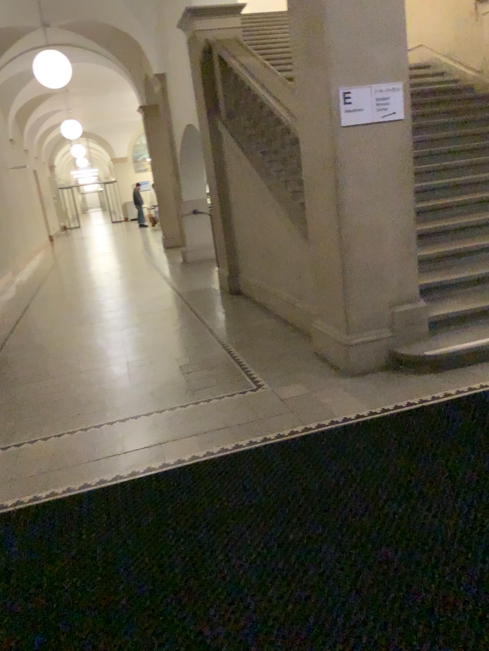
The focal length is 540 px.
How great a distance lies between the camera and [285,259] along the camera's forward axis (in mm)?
4934

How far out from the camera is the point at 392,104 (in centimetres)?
331

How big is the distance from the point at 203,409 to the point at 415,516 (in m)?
1.62

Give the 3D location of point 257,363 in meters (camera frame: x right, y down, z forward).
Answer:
(0.11, 0.35, 4.16)

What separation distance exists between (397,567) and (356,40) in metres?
2.83

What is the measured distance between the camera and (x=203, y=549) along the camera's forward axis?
2127 millimetres

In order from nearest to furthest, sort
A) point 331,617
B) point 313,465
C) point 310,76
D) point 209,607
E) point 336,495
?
point 331,617 < point 209,607 < point 336,495 < point 313,465 < point 310,76

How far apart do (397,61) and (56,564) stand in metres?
3.25

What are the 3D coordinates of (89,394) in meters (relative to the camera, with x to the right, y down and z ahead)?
(-1.14, 0.56, 3.99)

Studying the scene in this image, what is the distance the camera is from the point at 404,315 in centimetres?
368

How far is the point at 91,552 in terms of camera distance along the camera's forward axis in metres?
2.20

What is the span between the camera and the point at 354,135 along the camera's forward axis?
331 cm

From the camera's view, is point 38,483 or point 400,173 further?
point 400,173

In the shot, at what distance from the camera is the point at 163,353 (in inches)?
185

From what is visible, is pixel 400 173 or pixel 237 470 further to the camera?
pixel 400 173

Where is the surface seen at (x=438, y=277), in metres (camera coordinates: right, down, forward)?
(1.51, -0.32, 4.18)

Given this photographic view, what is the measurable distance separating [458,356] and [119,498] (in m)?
2.36

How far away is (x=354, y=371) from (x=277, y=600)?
2.02 m

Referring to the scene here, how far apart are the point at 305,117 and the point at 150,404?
83.7 inches

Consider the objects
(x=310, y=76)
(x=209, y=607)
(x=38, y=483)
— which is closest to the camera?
(x=209, y=607)

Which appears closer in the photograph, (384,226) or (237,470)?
(237,470)

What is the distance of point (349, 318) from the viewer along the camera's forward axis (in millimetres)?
3590

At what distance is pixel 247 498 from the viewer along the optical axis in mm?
2424
